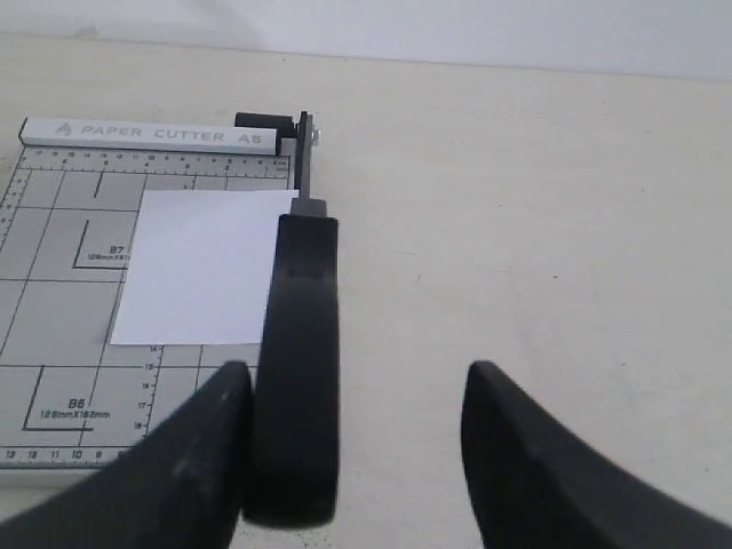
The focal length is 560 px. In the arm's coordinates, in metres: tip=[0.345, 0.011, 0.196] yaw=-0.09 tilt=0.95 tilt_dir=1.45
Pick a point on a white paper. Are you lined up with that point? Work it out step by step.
White paper: pixel (199, 273)
Going straight down, the gripper lands at: (331, 537)
Gap right in the picture ≈ -0.083 m
Gap up in the picture ≈ 0.131 m
Picture right, in the arm's axes = (cos(yaw), sin(yaw)) = (cos(-0.09), sin(-0.09)) = (0.996, -0.090)
Picture up, in the arm's axes = (-sin(yaw), cos(yaw)) = (0.090, 0.996)
Move = gap right · picture right + gap up · picture up = -0.083 · (0.996, -0.090) + 0.131 · (0.090, 0.996) = (-0.071, 0.138) m
Goal = tip + move = (0.345, 0.011) + (-0.071, 0.138) = (0.274, 0.149) m
Distance to move = √((-0.071)² + 0.138²) = 0.155 m
Lined up (within 0.02 m)? 0.155 ≥ 0.02, so no
